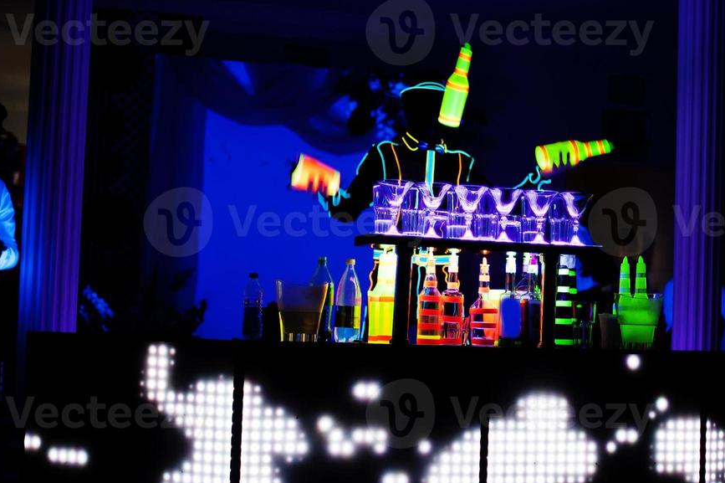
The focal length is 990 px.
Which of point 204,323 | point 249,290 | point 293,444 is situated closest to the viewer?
point 293,444

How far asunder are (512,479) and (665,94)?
309 inches

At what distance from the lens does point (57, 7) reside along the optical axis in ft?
15.5

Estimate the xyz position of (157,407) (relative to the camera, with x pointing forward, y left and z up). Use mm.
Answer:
(3719, 750, -610)

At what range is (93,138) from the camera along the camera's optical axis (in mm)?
9648

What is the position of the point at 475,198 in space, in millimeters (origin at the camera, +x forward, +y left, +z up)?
(3943, -455, 172)

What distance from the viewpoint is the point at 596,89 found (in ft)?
34.4

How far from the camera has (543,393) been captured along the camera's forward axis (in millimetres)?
3746

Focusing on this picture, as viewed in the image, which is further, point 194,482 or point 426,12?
point 426,12

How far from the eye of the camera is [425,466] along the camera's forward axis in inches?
143

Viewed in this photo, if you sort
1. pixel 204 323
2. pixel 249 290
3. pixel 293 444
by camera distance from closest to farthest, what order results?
pixel 293 444, pixel 249 290, pixel 204 323

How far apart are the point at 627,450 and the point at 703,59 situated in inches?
102

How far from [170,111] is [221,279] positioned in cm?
168

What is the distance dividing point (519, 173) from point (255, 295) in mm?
6552

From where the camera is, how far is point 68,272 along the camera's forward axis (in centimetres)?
473

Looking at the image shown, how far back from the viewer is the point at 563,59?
10.5m

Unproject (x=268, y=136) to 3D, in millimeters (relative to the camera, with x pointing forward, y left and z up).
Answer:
(9984, 933, 1043)

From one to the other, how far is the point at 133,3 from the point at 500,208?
7.00 m

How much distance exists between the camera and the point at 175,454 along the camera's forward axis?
367cm

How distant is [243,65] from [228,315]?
2.45m

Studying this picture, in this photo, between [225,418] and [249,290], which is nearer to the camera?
[225,418]

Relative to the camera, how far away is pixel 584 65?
413 inches

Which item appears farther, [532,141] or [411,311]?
[532,141]
